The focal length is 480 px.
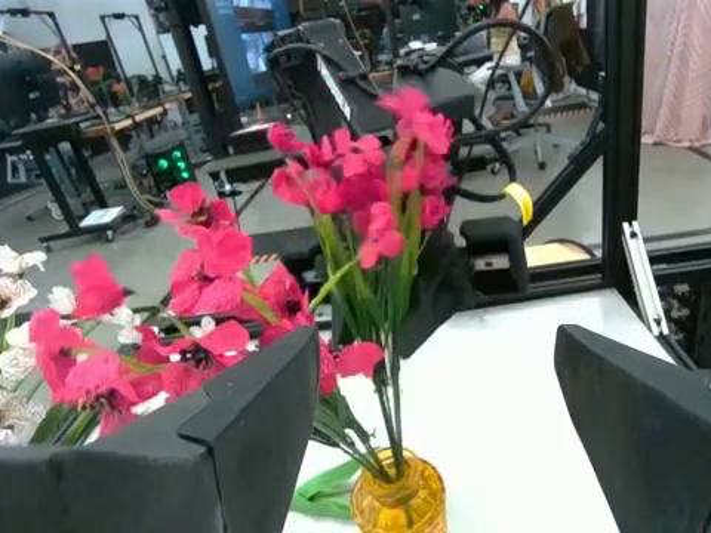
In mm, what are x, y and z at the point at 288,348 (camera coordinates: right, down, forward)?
(-13, 16, 92)

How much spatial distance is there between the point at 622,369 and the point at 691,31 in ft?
12.597

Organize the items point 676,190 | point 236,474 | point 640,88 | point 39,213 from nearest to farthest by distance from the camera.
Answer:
point 236,474, point 640,88, point 676,190, point 39,213

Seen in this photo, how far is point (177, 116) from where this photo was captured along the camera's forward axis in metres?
4.700

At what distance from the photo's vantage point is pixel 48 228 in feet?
13.212

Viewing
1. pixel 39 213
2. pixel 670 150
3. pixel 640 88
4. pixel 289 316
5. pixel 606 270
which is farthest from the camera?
pixel 39 213

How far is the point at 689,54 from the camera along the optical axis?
116.49 inches

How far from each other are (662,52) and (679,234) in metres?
1.616

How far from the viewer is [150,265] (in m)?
3.179

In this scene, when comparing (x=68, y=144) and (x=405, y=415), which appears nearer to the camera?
(x=405, y=415)

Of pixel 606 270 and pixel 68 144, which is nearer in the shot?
pixel 606 270

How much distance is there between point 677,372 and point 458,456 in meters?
0.430

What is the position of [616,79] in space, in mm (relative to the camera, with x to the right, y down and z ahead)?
(302, -216, 530)

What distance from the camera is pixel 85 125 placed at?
3721mm

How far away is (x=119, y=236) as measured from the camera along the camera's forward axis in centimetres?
383.1

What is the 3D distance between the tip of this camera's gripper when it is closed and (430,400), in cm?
46.0

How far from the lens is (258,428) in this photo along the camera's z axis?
72mm

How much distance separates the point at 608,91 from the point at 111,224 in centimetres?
383.0

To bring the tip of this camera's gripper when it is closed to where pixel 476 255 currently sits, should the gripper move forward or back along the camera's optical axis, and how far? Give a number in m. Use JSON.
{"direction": "forward", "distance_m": 0.227}

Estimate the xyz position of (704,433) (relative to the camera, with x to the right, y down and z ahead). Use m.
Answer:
(0.046, 0.022, 0.059)

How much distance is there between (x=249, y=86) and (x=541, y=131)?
3194 millimetres

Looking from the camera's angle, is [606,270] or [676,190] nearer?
[606,270]

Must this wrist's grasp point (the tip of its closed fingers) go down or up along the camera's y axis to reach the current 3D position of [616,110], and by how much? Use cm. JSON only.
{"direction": "up", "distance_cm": 20.5}

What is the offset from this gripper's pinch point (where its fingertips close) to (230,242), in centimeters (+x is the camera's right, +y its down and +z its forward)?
(-7.0, -3.0, 9.4)

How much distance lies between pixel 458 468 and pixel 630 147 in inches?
16.80

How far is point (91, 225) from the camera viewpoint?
3.727 meters

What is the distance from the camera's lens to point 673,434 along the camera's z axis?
0.213ft
